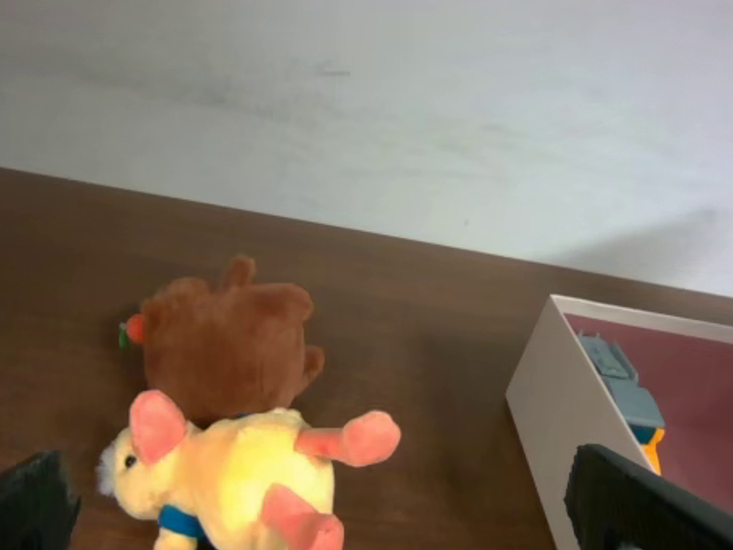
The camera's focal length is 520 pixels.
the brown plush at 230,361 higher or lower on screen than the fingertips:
higher
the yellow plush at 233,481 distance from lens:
22 centimeters
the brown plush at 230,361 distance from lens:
29 centimeters
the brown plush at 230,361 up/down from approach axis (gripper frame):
9 centimeters down
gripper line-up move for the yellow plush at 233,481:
4 centimeters to the left, 10 centimeters down
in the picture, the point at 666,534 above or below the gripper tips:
below
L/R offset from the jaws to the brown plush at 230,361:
5 centimeters to the left
